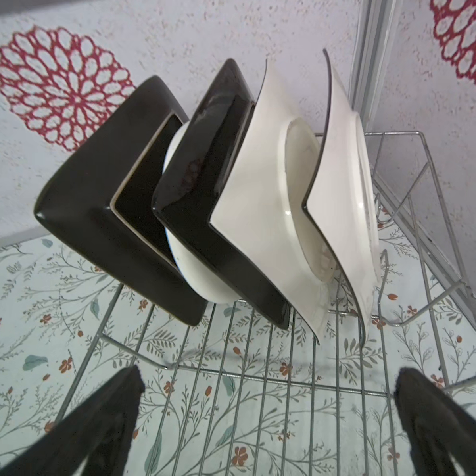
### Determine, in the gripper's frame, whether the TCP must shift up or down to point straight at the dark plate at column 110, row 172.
up

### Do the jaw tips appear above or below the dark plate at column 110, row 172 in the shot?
below

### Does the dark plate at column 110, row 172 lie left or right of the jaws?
left

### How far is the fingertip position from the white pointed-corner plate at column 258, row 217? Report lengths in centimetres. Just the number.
10.9

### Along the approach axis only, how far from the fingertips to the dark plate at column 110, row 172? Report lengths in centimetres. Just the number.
15.6

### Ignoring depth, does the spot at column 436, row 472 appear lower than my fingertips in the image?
yes

